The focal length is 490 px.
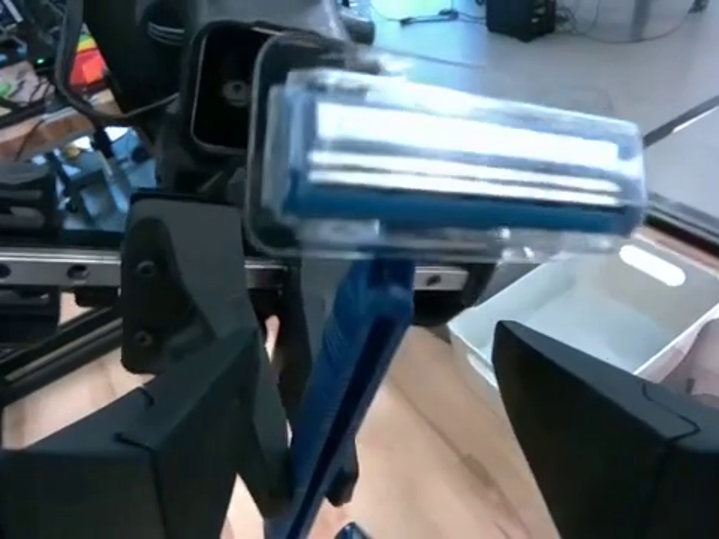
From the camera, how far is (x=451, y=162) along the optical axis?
2.52 inches

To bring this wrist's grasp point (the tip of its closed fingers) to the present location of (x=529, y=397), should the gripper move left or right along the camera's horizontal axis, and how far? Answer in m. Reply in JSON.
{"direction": "right", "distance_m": 0.025}

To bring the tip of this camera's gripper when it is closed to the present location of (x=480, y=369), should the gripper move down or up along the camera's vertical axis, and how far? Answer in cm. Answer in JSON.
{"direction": "down", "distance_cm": 6.3}

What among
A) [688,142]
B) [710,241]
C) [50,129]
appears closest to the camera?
[710,241]

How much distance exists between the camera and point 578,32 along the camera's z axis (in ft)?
11.214

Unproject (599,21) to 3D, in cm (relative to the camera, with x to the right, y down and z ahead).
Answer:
(159.7, -164.9, 327.4)

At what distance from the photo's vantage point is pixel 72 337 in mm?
580

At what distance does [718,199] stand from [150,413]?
247.9 cm

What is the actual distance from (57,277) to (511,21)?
12.794 ft

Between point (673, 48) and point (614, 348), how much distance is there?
3.418 metres

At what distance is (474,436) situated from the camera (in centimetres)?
41.9

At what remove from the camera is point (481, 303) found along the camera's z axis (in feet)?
1.531

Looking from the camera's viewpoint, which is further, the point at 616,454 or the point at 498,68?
the point at 498,68

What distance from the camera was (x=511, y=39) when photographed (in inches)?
138.92

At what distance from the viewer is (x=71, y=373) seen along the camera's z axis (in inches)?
22.01

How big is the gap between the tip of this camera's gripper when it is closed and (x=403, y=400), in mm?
365

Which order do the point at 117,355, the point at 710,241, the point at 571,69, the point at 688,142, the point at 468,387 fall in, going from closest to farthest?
the point at 468,387 → the point at 710,241 → the point at 117,355 → the point at 688,142 → the point at 571,69

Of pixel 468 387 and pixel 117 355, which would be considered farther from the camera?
pixel 117 355

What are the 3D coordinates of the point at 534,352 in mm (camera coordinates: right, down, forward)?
(31, 15, 89)

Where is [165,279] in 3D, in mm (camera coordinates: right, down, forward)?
(-55, 3, 136)

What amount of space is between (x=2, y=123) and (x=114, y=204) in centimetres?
122.8

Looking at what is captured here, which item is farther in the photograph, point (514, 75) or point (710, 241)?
point (514, 75)

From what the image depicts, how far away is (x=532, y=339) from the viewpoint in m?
0.095

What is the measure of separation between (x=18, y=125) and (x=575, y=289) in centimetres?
147.5

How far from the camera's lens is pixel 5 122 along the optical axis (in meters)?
1.329

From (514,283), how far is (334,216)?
0.428 metres

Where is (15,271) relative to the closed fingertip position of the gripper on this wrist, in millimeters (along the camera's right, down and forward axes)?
(-107, -17, 29)
